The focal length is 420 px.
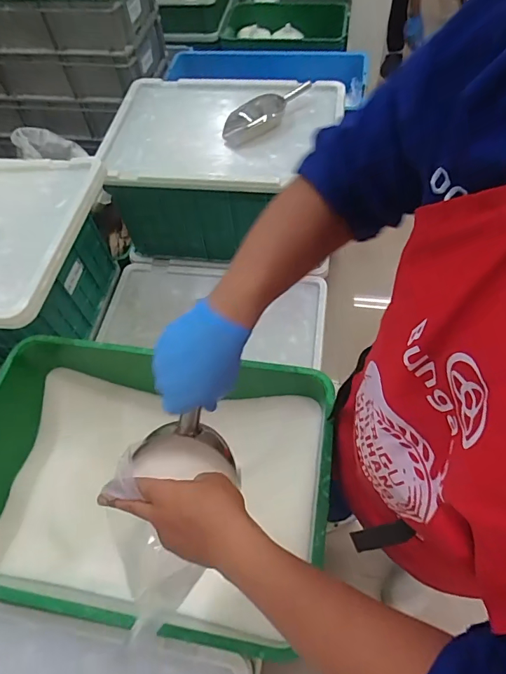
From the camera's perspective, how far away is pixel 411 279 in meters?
0.337

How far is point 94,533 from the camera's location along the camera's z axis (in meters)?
0.868

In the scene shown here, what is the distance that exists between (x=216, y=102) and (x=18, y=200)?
0.638 m

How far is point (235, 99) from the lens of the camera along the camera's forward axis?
1167mm

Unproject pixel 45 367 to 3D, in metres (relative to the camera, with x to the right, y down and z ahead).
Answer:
(-0.429, 0.063, 0.867)

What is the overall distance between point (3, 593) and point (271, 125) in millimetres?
1157

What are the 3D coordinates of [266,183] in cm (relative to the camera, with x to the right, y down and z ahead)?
(3.3, -37.1, 100.9)

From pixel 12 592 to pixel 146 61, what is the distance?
153.6 cm

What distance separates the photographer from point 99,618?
0.578 meters

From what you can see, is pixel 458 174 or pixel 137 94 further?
pixel 137 94

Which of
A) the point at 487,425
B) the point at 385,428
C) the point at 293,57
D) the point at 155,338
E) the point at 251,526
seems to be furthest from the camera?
the point at 293,57

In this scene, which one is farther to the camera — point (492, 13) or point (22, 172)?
point (22, 172)

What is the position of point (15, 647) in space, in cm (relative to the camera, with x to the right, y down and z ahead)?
(-36.6, 47.8, 64.3)

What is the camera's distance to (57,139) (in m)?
1.454

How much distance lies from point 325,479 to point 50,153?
4.815 feet

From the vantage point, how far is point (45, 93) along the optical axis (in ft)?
4.611

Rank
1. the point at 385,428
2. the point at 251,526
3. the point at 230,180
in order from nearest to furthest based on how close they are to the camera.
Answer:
the point at 385,428, the point at 251,526, the point at 230,180

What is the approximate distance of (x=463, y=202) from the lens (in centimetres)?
25.9

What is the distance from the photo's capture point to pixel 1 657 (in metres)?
0.639

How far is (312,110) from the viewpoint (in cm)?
120.0

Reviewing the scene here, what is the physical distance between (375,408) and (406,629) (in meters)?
0.170

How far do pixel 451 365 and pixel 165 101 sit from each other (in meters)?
1.282
